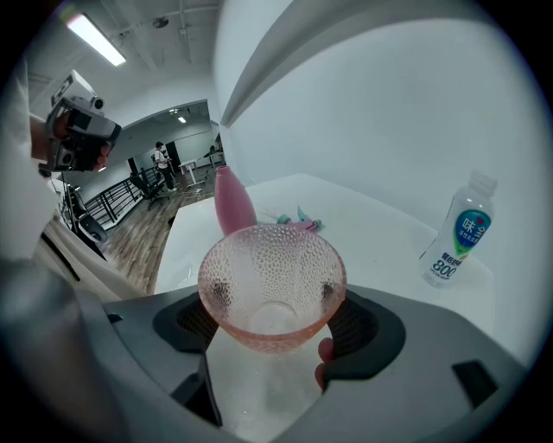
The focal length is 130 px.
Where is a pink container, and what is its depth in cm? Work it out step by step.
Pixel: (233, 203)
Endpoints: (215, 203), (246, 193)
Apparent size = √((246 - 215)² + (203 - 193)²) = 33 px
Physical size ≈ 6.5 cm
Depth = focal length × physical size / apparent size = 130 × 6.5 / 33 = 25.6 cm
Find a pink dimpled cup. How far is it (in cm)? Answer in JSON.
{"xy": [271, 285], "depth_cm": 10.4}
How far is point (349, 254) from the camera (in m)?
0.207
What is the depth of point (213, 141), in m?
4.710
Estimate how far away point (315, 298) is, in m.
0.085
